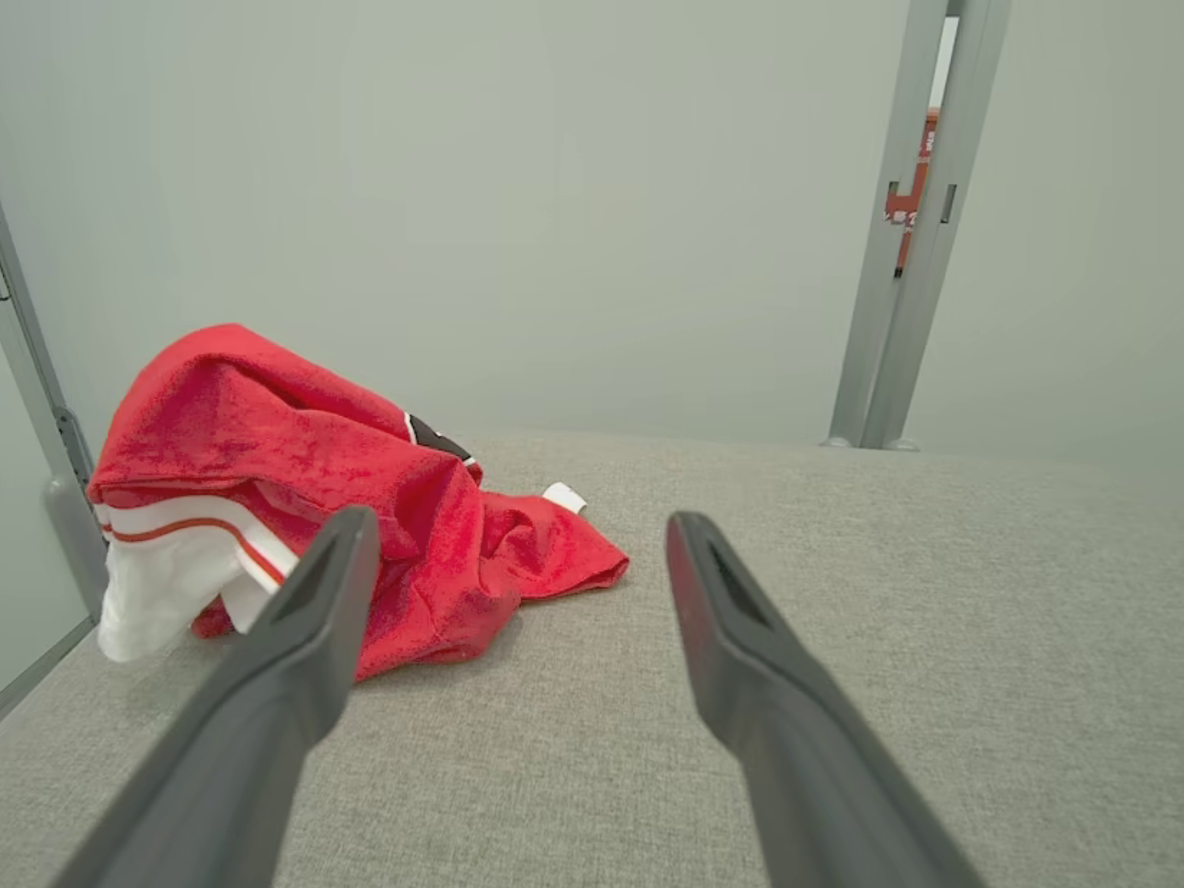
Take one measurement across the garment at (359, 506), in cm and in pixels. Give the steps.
True size ≈ 21.7 cm
Opposite edges: (89, 486), (589, 524)
Apparent size = sqrt((589 - 89)^2 + (524 - 486)^2) = 501 px
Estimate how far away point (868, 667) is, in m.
0.276
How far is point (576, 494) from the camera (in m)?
0.409
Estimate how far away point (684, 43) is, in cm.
62.1
